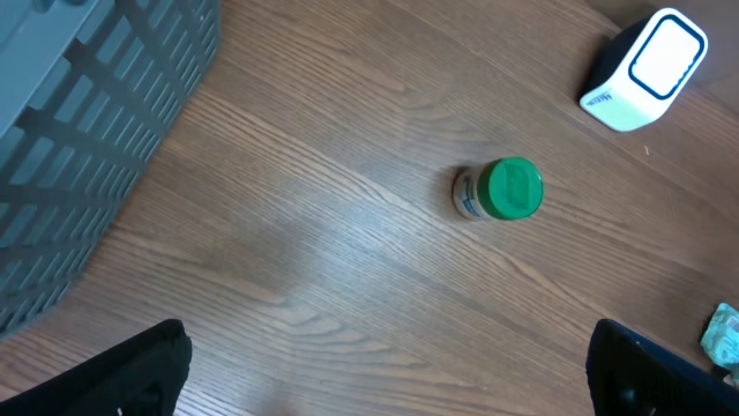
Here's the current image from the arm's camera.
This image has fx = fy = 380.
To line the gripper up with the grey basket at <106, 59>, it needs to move fourteen centimetres to the left.
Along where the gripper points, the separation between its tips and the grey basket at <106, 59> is fourteen centimetres.
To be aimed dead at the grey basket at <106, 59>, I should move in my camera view up.
